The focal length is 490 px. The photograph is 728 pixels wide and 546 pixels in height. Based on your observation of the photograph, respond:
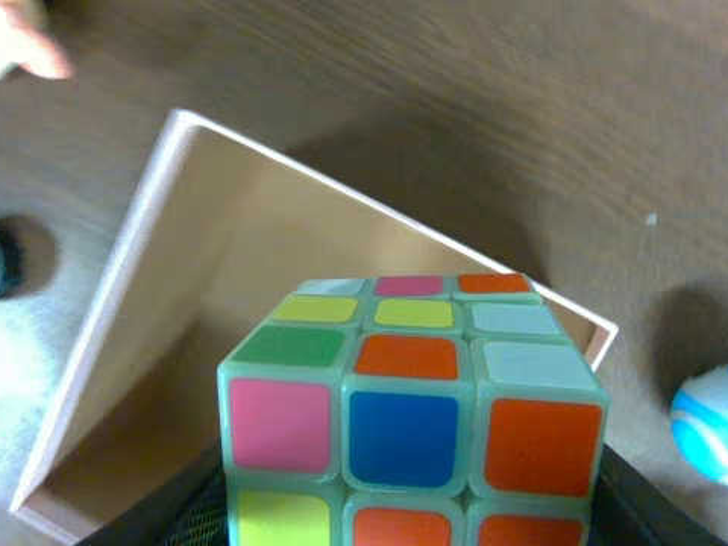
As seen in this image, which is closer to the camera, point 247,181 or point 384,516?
point 384,516

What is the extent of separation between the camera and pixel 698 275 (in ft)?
0.861

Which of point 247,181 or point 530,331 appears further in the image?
point 247,181

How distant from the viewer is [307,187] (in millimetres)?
292

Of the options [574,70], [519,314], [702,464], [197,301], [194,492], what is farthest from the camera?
[197,301]

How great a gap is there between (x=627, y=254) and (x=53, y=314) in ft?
1.153

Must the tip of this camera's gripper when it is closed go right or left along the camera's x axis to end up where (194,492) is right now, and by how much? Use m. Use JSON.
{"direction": "left", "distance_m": 0.028}

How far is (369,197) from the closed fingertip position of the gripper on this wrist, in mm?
208

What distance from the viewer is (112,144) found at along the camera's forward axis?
1.016ft

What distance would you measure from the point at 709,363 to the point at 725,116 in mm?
137

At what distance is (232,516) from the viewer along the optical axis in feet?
0.246

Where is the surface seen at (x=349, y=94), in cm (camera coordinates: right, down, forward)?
(-0.8, -10.4, 28.6)

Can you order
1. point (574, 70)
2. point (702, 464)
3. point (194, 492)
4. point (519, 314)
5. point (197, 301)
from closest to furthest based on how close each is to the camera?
point (194, 492), point (519, 314), point (702, 464), point (574, 70), point (197, 301)

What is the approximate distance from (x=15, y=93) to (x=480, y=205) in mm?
296

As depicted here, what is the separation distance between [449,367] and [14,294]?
34.7 centimetres

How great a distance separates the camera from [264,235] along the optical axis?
0.297 metres

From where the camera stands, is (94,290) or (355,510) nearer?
(355,510)

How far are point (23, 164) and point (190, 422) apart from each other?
0.635ft

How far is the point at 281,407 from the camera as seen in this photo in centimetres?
7.1

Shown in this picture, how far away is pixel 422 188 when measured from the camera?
282 millimetres

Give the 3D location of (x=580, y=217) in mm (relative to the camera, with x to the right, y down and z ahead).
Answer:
(122, -31, 270)

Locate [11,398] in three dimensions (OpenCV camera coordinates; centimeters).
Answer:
(-22.9, 8.2, 33.1)

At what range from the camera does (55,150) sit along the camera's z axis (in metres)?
0.316

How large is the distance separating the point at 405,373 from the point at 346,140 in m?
0.237

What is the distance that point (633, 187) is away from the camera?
0.265 m

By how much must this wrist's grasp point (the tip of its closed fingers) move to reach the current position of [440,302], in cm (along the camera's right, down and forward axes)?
(1.1, -2.9, 0.4)

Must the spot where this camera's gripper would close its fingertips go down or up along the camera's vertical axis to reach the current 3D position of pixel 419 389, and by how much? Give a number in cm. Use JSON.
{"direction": "up", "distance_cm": 1.9}
